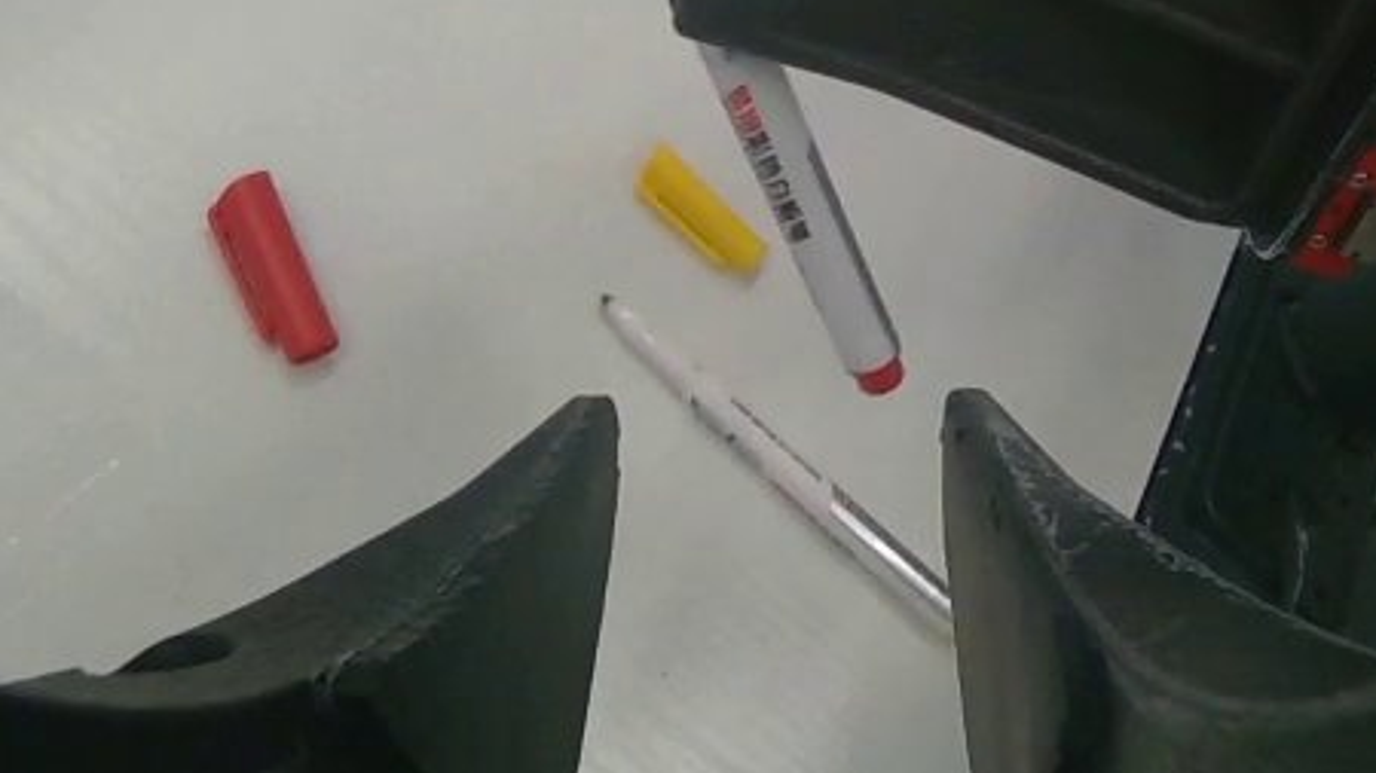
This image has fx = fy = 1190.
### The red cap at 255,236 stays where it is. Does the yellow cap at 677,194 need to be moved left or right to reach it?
Left

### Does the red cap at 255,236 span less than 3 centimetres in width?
Yes

